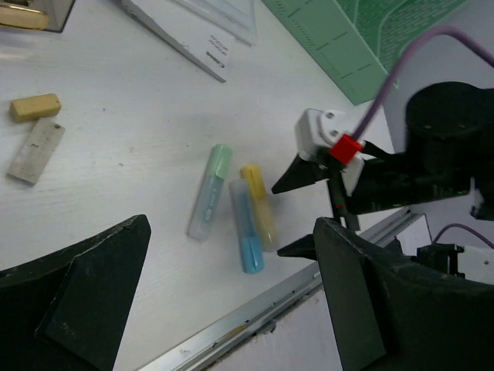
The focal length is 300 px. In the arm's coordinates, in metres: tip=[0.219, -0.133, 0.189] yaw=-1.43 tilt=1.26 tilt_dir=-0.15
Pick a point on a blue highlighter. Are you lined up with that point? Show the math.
Blue highlighter: at (251, 247)
Spot straight below the gripper: (109, 243)
Offset right in the image ≈ 0.162 m
Offset up in the image ≈ 0.004 m
Image right, in the arm's axes = (cos(yaw), sin(yaw)) = (cos(-1.43), sin(-1.43)) = (0.140, -0.990)
Image up, in the arm's axes = (-sin(yaw), cos(yaw)) = (0.990, 0.140)
Move = offset right × image right + offset up × image up = 0.162 × (0.140, -0.990) + 0.004 × (0.990, 0.140) = (0.027, -0.160) m
Target = tip + move = (0.219, -0.133) + (0.027, -0.160) = (0.246, -0.293) m
Distance to move = √(0.027² + (-0.160)²) = 0.162 m
Lined up (within 0.02 m)? 0.162 ≥ 0.02, so no
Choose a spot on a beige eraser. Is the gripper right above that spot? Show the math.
Beige eraser: at (29, 108)
Spot straight below the gripper: (109, 243)
Offset right in the image ≈ -0.080 m
Offset up in the image ≈ 0.098 m
Image right, in the arm's axes = (cos(yaw), sin(yaw)) = (cos(-1.43), sin(-1.43)) = (0.140, -0.990)
Image up, in the arm's axes = (-sin(yaw), cos(yaw)) = (0.990, 0.140)
Move = offset right × image right + offset up × image up = -0.080 × (0.140, -0.990) + 0.098 × (0.990, 0.140) = (0.086, 0.093) m
Target = tip + move = (0.219, -0.133) + (0.086, 0.093) = (0.305, -0.040) m
Distance to move = √(0.086² + 0.093²) = 0.127 m
Lined up (within 0.02 m)? 0.127 ≥ 0.02, so no
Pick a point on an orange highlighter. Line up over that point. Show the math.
Orange highlighter: at (251, 173)
Spot straight below the gripper: (109, 243)
Offset right in the image ≈ 0.160 m
Offset up in the image ≈ 0.097 m
Image right, in the arm's axes = (cos(yaw), sin(yaw)) = (cos(-1.43), sin(-1.43)) = (0.140, -0.990)
Image up, in the arm's axes = (-sin(yaw), cos(yaw)) = (0.990, 0.140)
Move = offset right × image right + offset up × image up = 0.160 × (0.140, -0.990) + 0.097 × (0.990, 0.140) = (0.118, -0.145) m
Target = tip + move = (0.219, -0.133) + (0.118, -0.145) = (0.337, -0.278) m
Distance to move = √(0.118² + (-0.145)²) = 0.187 m
Lined up before the move (within 0.02 m)? 0.187 ≥ 0.02, so no
